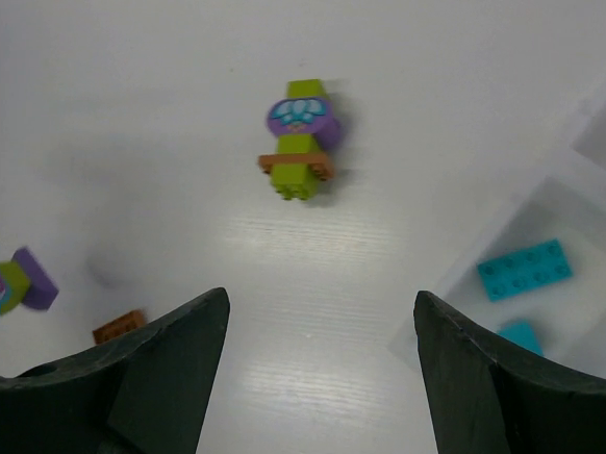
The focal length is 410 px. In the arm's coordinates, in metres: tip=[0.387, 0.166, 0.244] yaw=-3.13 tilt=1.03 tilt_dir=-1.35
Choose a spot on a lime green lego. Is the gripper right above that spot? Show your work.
Lime green lego: at (299, 89)
Going straight down, the gripper lands at: (413, 298)
Gap right in the image ≈ -0.093 m
Gap up in the image ≈ 0.188 m
Image right, in the arm's axes = (cos(yaw), sin(yaw)) = (cos(-3.13), sin(-3.13)) = (-1.000, -0.012)
Image up, in the arm's axes = (-sin(yaw), cos(yaw)) = (0.012, -1.000)
Move = gap right × image right + gap up × image up = -0.093 × (-1.000, -0.012) + 0.188 × (0.012, -1.000) = (0.095, -0.187) m
Target = tip + move = (0.387, 0.166) + (0.095, -0.187) = (0.482, -0.021) m
Length of the move = √(0.095² + (-0.187)²) = 0.210 m
Lined up (within 0.02 m)? 0.210 ≥ 0.02, so no
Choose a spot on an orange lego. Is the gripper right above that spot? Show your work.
Orange lego: at (123, 323)
Going straight down, the gripper lands at: (413, 298)
Gap right in the image ≈ -0.313 m
Gap up in the image ≈ -0.028 m
Image right, in the arm's axes = (cos(yaw), sin(yaw)) = (cos(-3.13), sin(-3.13)) = (-1.000, -0.012)
Image up, in the arm's axes = (-sin(yaw), cos(yaw)) = (0.012, -1.000)
Move = gap right × image right + gap up × image up = -0.313 × (-1.000, -0.012) + (-0.028) × (0.012, -1.000) = (0.313, 0.032) m
Target = tip + move = (0.387, 0.166) + (0.313, 0.032) = (0.700, 0.198) m
Length of the move = √(0.313² + 0.032²) = 0.315 m
Lined up (within 0.02 m)? 0.315 ≥ 0.02, so no
